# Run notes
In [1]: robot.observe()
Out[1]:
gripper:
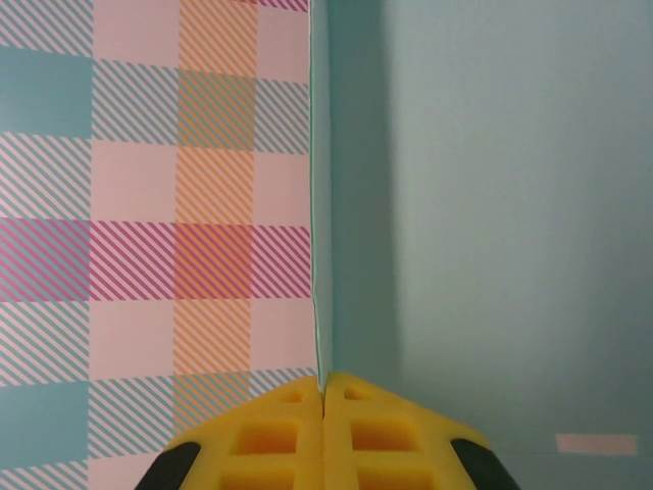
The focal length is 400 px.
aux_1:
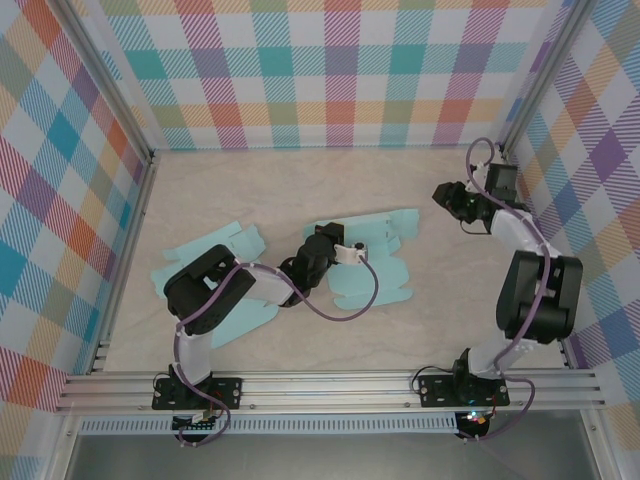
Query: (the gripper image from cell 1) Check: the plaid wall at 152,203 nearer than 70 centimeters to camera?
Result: yes
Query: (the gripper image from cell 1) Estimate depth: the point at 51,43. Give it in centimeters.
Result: 42.0 centimeters
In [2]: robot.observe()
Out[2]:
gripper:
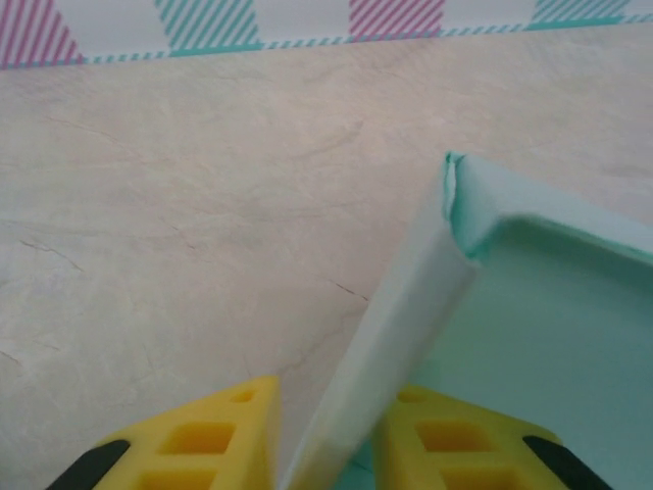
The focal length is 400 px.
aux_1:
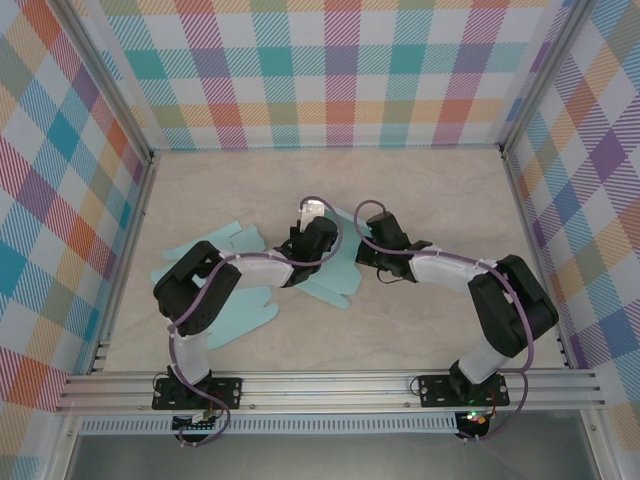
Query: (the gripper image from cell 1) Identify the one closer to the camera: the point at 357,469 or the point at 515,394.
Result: the point at 357,469
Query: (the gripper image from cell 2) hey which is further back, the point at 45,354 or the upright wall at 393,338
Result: the point at 45,354
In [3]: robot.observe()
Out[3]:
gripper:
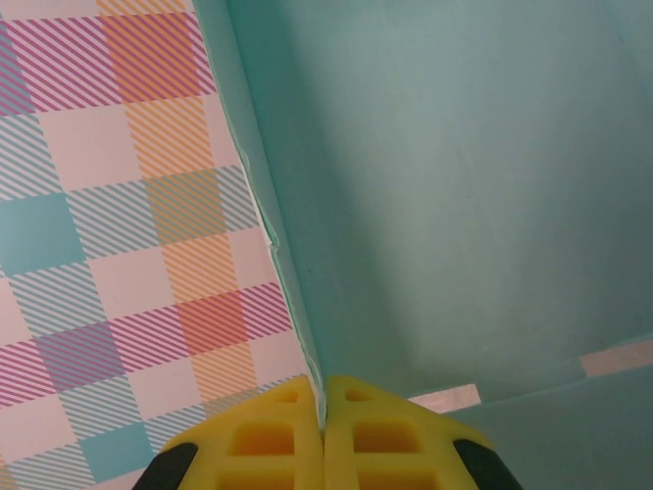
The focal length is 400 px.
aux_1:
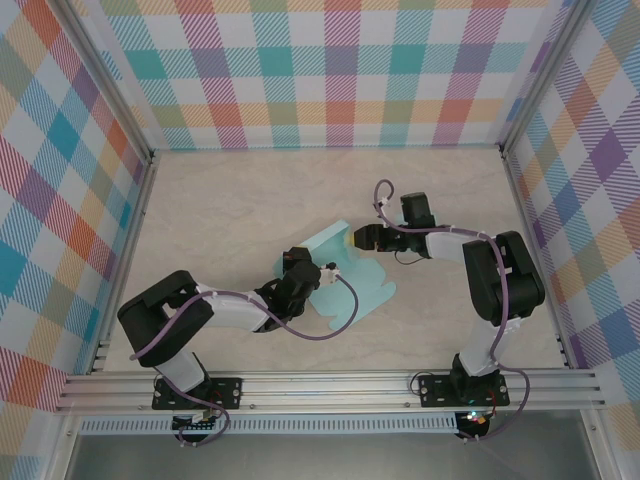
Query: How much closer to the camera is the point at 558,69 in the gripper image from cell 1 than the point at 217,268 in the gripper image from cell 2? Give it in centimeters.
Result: 9.2 centimeters
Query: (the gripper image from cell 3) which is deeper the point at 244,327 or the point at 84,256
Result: the point at 244,327
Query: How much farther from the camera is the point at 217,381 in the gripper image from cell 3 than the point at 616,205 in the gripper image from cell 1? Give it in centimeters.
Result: 49.6 centimeters
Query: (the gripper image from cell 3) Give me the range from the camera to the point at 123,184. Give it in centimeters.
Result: 48.1 centimeters
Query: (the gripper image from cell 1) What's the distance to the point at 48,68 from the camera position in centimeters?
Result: 42.0 centimeters
